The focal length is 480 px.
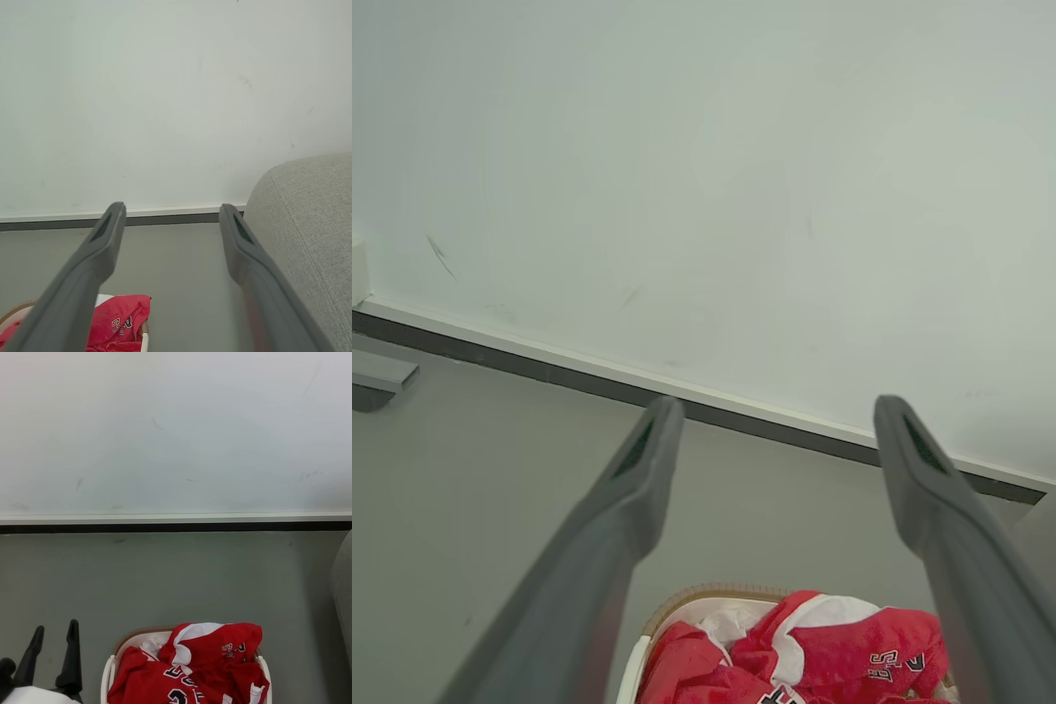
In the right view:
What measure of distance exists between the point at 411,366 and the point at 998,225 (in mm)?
786

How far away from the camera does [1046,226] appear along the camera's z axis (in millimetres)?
570

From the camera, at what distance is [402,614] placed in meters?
0.501

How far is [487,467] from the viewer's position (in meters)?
0.663

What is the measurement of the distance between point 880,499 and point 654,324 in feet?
1.550

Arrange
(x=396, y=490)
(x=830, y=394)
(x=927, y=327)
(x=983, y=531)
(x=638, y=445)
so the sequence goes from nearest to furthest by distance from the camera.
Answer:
(x=983, y=531)
(x=638, y=445)
(x=396, y=490)
(x=927, y=327)
(x=830, y=394)

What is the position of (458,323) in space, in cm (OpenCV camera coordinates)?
(-36.6, -4.2, 76.7)

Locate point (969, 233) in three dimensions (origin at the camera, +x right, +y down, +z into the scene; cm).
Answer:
(34.8, -15.7, 59.1)

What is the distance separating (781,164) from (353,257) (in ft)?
1.927

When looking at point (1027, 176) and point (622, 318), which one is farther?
point (622, 318)

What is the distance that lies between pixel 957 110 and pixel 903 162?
7.9cm

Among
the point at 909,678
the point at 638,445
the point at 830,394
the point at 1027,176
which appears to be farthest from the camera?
the point at 830,394

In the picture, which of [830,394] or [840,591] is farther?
[830,394]

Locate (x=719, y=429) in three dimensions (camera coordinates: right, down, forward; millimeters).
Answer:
(28, 132, 822)

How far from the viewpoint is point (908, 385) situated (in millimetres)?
730

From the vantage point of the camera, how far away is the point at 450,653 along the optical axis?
47.9 centimetres

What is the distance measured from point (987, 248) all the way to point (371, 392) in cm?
83.1

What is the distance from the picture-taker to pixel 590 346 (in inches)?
30.20

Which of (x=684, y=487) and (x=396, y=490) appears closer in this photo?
(x=396, y=490)

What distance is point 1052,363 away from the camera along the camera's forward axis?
67.5cm

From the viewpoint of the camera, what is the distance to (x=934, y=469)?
8.0 cm

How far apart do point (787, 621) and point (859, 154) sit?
51.9cm

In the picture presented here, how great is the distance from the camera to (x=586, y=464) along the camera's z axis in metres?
0.702
